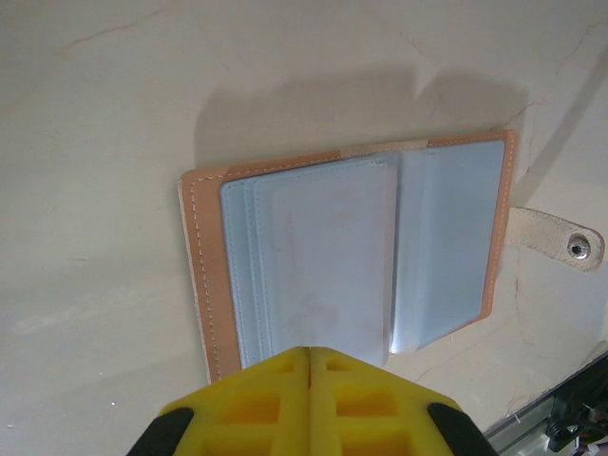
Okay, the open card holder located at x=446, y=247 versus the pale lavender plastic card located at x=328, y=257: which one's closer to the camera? The pale lavender plastic card
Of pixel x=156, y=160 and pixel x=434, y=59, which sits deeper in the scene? Pixel x=434, y=59
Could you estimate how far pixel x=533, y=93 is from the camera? 184 millimeters
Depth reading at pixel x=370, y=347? 164 millimeters
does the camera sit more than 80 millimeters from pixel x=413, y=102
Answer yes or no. Yes
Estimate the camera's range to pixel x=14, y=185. 94 millimeters
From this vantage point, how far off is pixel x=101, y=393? 121 millimeters
